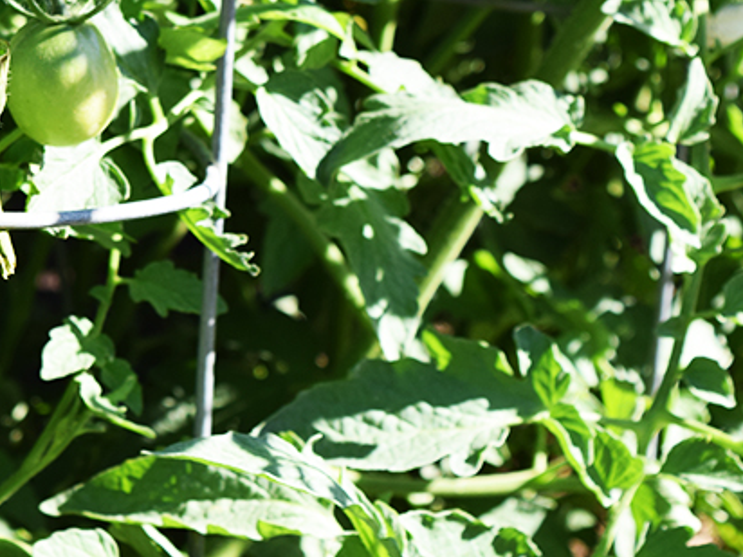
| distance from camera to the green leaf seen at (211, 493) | 69.6 cm. |
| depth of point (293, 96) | 73.0 cm. |
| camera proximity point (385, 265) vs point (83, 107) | Point (83, 107). |
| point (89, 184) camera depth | 67.6 cm. |
